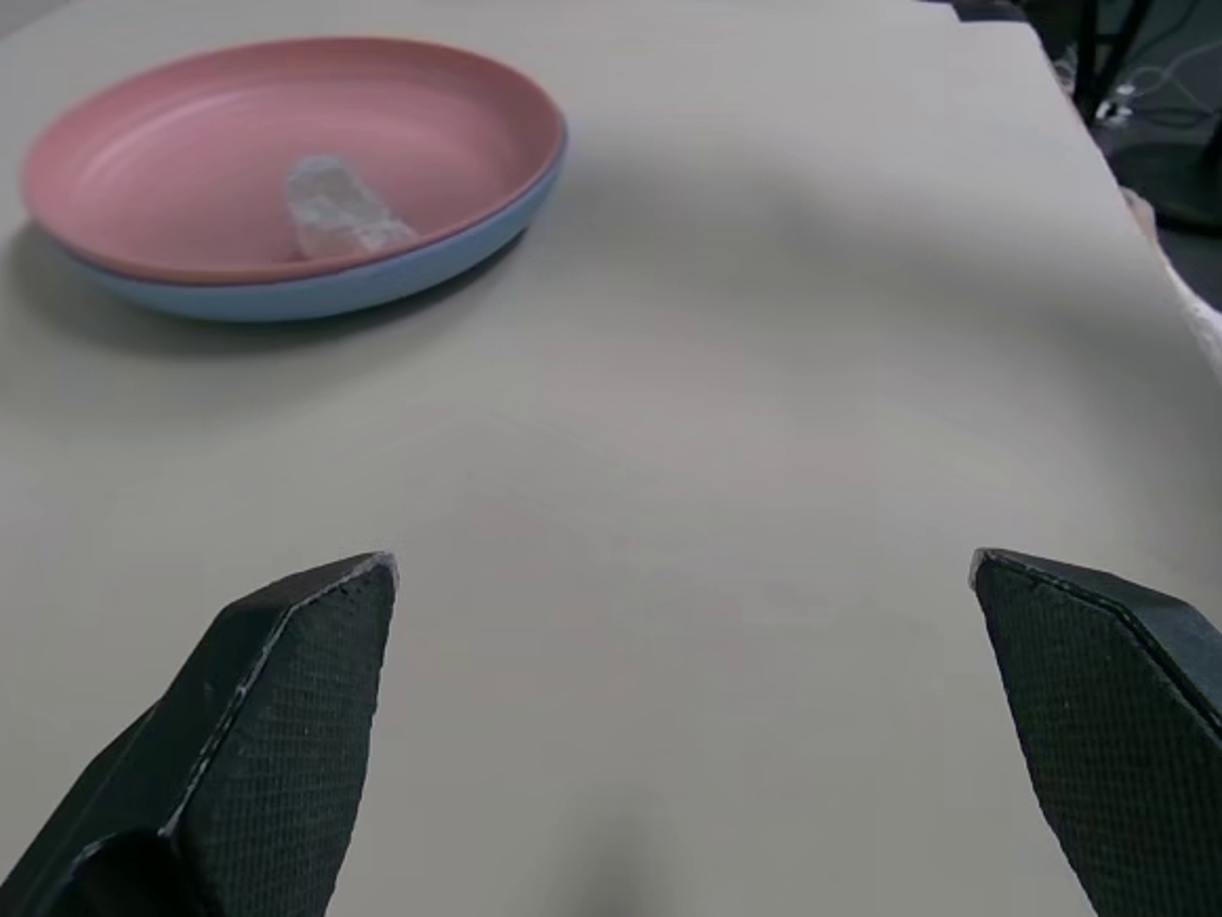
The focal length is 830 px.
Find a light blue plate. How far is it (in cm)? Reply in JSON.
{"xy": [312, 291], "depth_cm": 25.2}
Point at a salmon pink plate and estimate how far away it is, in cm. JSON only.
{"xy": [188, 148], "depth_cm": 34.7}
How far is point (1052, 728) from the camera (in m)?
0.084
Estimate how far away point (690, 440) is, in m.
0.228
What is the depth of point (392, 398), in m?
0.245
